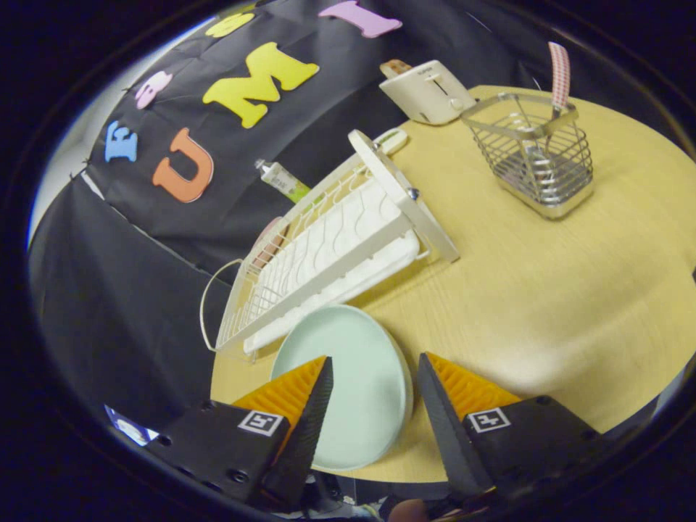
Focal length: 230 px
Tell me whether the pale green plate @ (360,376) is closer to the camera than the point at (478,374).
Nope.
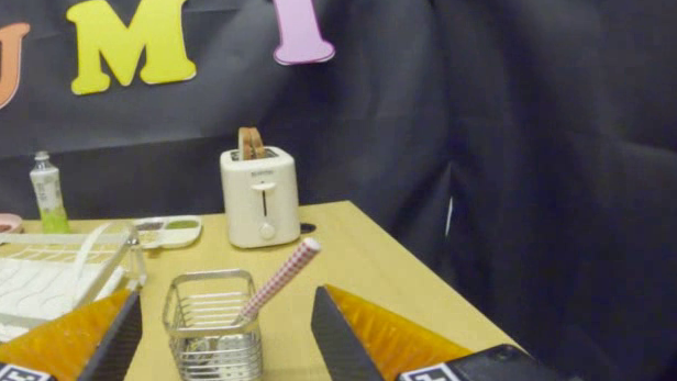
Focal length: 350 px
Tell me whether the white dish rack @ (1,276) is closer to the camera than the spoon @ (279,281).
Nope.
